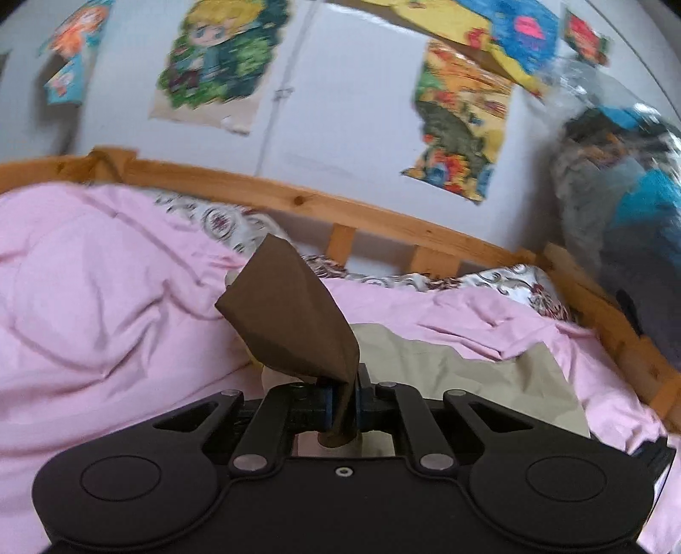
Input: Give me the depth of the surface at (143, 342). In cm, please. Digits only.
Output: 30.9
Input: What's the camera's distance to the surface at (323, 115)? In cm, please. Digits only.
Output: 63.1
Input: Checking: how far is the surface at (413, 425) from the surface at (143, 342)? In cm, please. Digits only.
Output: 33.2
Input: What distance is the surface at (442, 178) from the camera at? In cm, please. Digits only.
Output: 72.2
